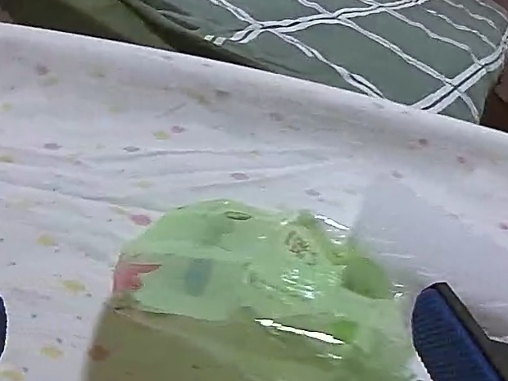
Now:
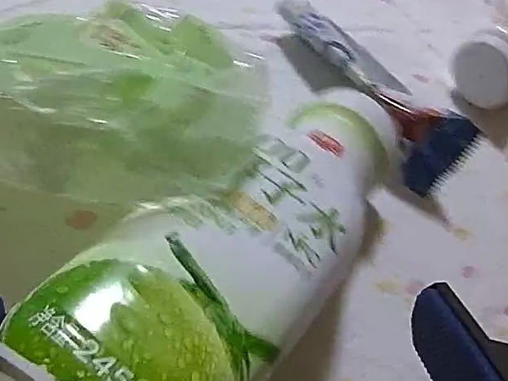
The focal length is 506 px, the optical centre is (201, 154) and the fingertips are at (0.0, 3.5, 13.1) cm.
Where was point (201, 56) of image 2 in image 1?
[371, 280]
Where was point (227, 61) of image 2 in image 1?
[384, 293]
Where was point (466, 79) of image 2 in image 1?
out of view
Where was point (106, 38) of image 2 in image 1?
[294, 244]
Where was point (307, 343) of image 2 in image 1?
out of view
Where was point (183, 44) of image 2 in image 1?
[348, 260]
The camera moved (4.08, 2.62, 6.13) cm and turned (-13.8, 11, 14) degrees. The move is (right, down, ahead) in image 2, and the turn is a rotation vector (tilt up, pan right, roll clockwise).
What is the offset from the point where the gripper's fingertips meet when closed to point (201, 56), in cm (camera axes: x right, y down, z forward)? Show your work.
Same point in image 1: (371, 280)
Lens distortion: too large to triangulate
Estimated depth: about 19.6 cm
Right of the camera = (x - centre x) * depth / focal length = (201 - 201) * 19.6 / 506 = 0.0 cm
Down from the camera = (y - centre y) * depth / focal length = (56 - 154) * 19.6 / 506 = -3.8 cm
From the fingertips = (right, down, depth) - fingertips = (0.0, -3.8, 19.6) - (0.0, 3.5, 13.1) = (0.0, -7.3, 6.5) cm
Between the fingers? no
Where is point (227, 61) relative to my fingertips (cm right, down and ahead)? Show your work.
Same point in image 1: (384, 293)
Lens distortion: too large to triangulate
Estimated depth: about 19.0 cm
Right of the camera = (x - centre x) * depth / focal length = (227 - 201) * 19.0 / 506 = 1.0 cm
Down from the camera = (y - centre y) * depth / focal length = (61 - 154) * 19.0 / 506 = -3.5 cm
From the fingertips = (right, down, depth) - fingertips = (1.0, -3.5, 19.0) - (0.0, 3.5, 13.1) = (1.0, -7.0, 5.9) cm
Between the fingers? no
